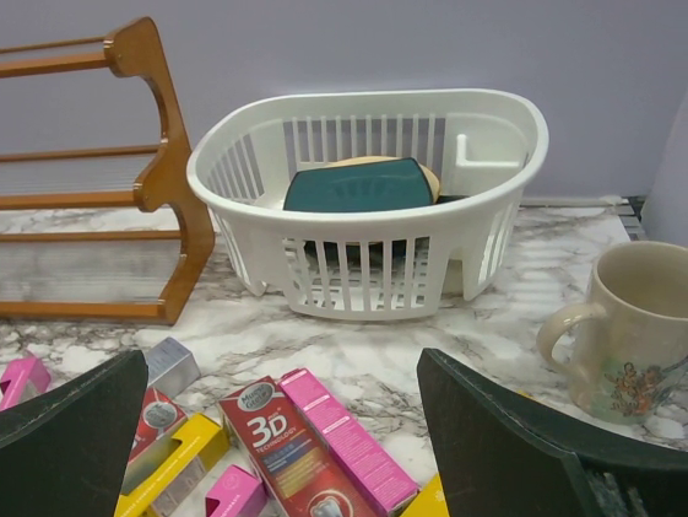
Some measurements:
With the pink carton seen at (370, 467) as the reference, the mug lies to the right in the picture.
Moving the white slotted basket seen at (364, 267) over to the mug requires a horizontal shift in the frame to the right.
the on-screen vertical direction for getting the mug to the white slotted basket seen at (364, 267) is up
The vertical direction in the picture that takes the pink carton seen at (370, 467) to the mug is up.
